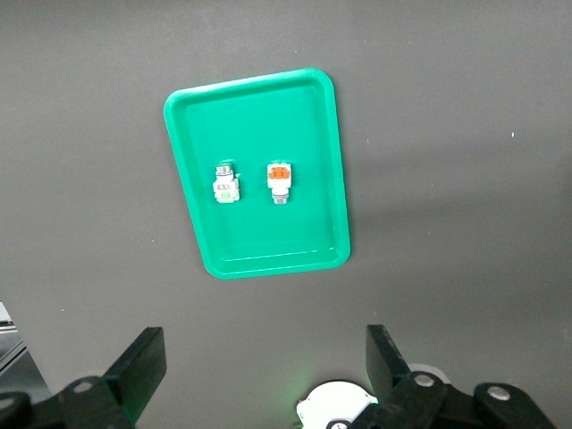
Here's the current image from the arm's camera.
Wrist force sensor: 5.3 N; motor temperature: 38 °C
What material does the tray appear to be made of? It seems to be made of plastic.
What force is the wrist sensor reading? 5.3 N
what depth is the spot at pixel 386,313 at
Tell me briefly. Roughly 67.9cm from the viewpoint.
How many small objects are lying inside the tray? Two
which one is more distant the tray at 269,125 or the spot at pixel 489,298
Tell me briefly. The spot at pixel 489,298 is farther.
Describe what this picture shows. A green tray holding two small, mostly white objects sits on a plain grey surface, with black gripper parts visible along the bottom edge.
